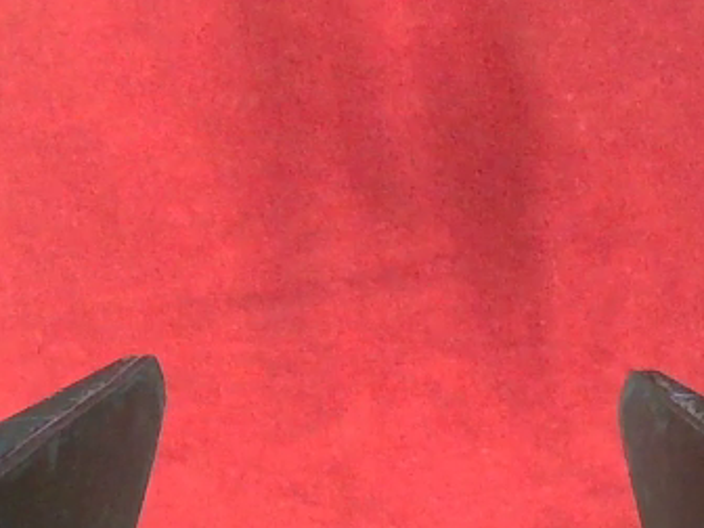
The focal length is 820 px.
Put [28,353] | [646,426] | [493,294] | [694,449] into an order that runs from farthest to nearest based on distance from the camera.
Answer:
[28,353]
[493,294]
[646,426]
[694,449]

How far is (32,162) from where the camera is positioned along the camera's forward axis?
24.8 cm

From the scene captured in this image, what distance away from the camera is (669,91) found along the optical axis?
0.212 meters

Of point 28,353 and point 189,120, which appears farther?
point 28,353

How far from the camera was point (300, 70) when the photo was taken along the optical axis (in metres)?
0.229

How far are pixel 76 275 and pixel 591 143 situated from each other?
0.156m

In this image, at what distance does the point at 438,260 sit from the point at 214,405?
8.3 centimetres

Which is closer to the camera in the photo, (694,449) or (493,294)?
(694,449)

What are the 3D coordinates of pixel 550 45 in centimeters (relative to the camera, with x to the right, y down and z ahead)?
(5.3, -5.8, 21.6)

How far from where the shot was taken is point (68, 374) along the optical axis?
261 millimetres

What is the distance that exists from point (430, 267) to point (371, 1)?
74 mm

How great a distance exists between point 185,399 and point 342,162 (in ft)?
0.290

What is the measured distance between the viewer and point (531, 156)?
222 millimetres

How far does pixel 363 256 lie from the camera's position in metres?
0.236

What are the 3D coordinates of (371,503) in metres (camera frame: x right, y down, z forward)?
(0.006, 0.074, 0.252)

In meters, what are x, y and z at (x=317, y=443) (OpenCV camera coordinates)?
(-0.010, 0.055, 0.251)

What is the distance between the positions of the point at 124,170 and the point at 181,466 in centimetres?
9.3

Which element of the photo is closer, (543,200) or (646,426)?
(646,426)

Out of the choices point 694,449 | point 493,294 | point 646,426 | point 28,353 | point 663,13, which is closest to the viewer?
point 694,449

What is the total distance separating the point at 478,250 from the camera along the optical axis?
9.05 inches

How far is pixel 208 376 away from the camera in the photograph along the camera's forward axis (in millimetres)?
253

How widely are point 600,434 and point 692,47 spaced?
11.1 centimetres

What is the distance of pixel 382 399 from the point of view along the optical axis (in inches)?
9.61
